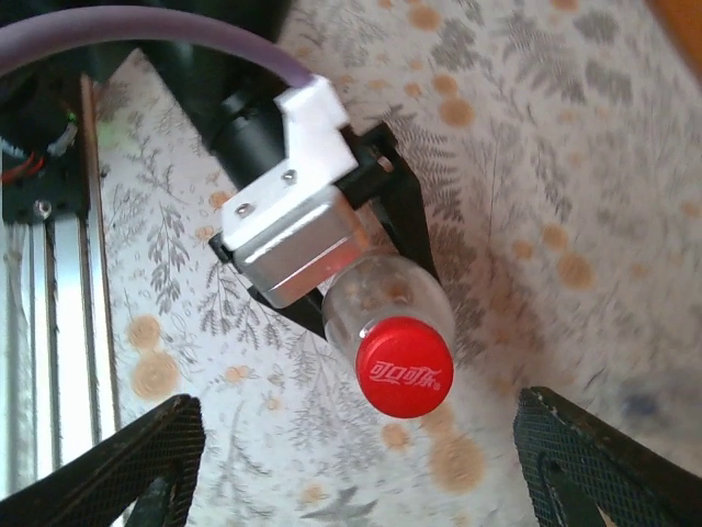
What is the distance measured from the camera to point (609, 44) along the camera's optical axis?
1.770 ft

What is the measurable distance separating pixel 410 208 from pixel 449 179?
0.272m

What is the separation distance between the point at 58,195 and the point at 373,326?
0.397 meters

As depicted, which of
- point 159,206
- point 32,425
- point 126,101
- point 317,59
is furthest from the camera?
point 317,59

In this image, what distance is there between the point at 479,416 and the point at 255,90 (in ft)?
1.035

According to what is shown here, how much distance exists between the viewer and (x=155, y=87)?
1.526 ft

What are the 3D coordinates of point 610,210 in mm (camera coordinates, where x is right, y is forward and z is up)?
(276, 454, 61)

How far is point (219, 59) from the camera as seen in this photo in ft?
0.575

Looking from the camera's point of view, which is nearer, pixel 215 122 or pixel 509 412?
pixel 215 122

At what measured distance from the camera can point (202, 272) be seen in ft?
1.301

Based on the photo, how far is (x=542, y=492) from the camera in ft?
0.277

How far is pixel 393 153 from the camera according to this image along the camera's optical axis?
19.6 centimetres

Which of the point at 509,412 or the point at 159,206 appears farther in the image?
the point at 159,206

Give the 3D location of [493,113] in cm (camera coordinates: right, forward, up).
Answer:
(16.1, 48.7, 17.6)

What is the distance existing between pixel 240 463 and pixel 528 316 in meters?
0.288

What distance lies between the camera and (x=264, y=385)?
367 mm

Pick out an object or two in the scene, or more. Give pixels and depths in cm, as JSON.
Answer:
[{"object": "red cap", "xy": [405, 369], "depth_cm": 12.5}, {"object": "red-capped bottle", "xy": [383, 288], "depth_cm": 17.9}]

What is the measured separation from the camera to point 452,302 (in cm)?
40.5
